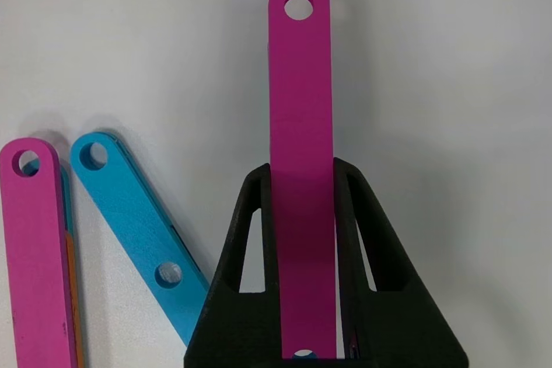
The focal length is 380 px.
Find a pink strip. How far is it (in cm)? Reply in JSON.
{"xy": [38, 268], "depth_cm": 13.4}
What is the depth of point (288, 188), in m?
0.124
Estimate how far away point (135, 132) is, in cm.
14.3
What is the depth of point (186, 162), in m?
0.144
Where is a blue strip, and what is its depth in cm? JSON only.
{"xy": [140, 240], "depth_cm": 13.8}
